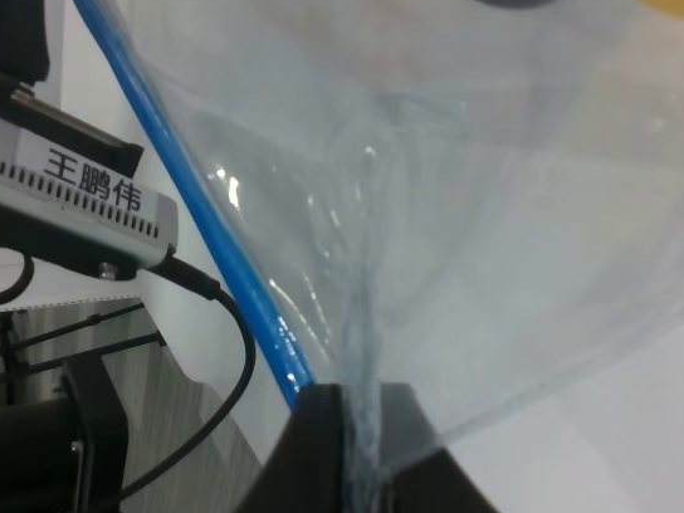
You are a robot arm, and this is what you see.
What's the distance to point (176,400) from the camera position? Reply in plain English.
Measured from the camera, point (176,400) is 196.3 centimeters away.

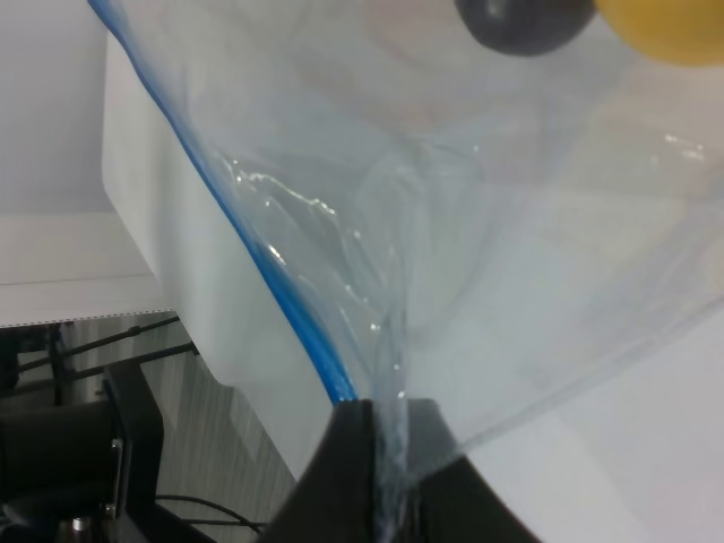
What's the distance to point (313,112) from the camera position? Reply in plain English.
Measured from the camera, point (313,112) is 37.3 centimeters away.

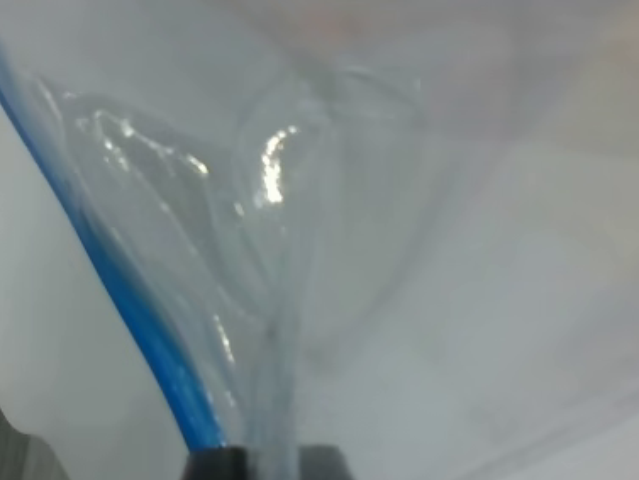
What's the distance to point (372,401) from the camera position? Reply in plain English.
Measured from the camera, point (372,401) is 28.6 centimeters away.

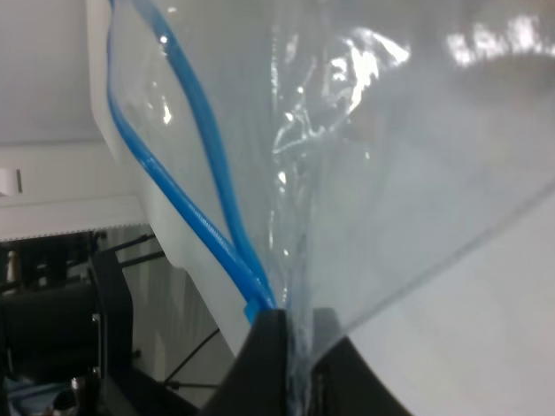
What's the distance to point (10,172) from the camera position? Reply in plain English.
Measured from the camera, point (10,172) is 128.7 centimeters away.

